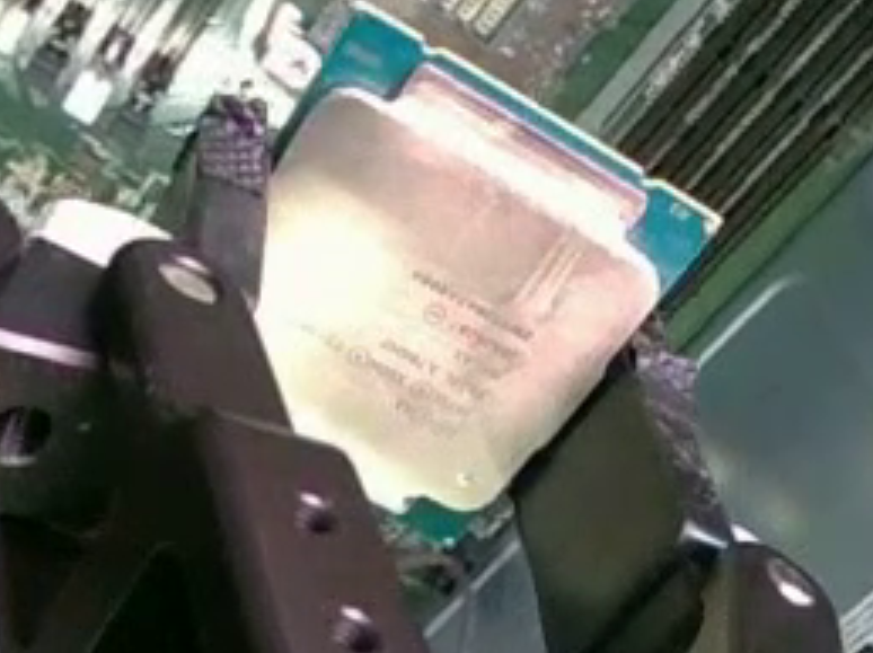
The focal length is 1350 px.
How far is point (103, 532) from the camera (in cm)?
9.7
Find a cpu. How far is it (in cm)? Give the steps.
Pixel: (475, 272)
Endpoints: (269, 175), (590, 389)
Apparent size = √((590 − 269)² + (389 − 175)²) = 386 px
Actual size ≈ 4.3 cm
Depth = focal length × actual size / apparent size = 1350 × 4.3 / 386 = 15.0 cm
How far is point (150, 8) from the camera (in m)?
0.277
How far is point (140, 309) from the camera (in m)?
0.104
